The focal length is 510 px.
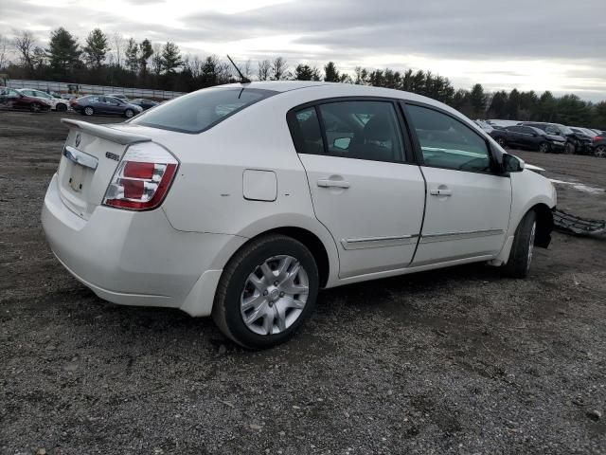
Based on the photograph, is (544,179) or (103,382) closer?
(103,382)

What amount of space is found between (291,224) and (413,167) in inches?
47.9

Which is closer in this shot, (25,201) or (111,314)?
(111,314)

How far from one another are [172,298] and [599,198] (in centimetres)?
1151

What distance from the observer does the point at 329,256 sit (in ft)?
10.9

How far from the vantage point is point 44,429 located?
229 cm

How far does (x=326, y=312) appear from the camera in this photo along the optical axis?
3.84m

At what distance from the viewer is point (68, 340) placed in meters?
3.09

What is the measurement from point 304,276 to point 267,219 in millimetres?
510

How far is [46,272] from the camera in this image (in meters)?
4.14

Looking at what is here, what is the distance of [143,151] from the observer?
2670 millimetres

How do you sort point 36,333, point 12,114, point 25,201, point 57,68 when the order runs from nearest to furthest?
point 36,333, point 25,201, point 12,114, point 57,68

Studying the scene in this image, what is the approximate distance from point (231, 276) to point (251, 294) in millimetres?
225

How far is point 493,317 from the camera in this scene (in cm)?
400

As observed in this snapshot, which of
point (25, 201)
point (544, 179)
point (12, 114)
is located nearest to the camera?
point (544, 179)

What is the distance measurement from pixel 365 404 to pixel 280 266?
0.93 m

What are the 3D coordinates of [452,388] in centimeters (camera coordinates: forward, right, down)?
(290, 85, 92)

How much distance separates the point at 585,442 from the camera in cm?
251

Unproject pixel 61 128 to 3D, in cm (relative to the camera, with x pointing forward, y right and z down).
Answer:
(2186, -1042, -426)

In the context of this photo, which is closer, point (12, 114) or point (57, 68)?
point (12, 114)

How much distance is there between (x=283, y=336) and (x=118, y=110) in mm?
34872

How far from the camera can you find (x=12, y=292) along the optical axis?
3.73 metres

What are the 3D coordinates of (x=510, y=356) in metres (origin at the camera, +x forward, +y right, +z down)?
(3.33, 1.37, 0.85)
